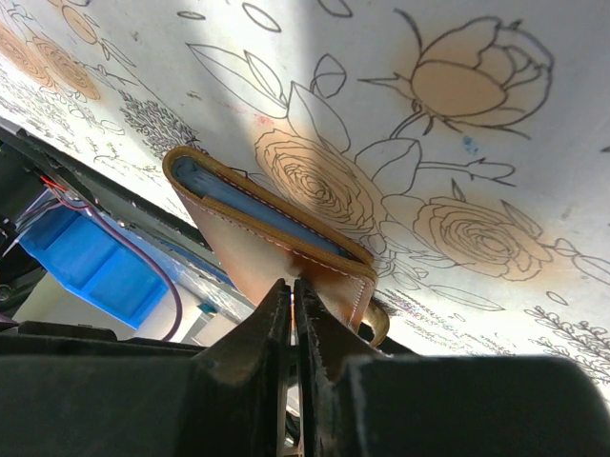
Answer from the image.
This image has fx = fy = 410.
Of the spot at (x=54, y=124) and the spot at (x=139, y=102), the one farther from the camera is the spot at (x=54, y=124).
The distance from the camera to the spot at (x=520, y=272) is 9 cm.
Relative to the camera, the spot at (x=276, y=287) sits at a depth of 13 cm.
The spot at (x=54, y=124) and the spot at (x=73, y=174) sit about 14 cm from each other.
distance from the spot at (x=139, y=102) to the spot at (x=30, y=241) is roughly 76 cm
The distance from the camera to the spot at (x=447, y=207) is 8 cm.
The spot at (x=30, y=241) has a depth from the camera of 74 cm.
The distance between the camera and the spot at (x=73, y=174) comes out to 36 cm.
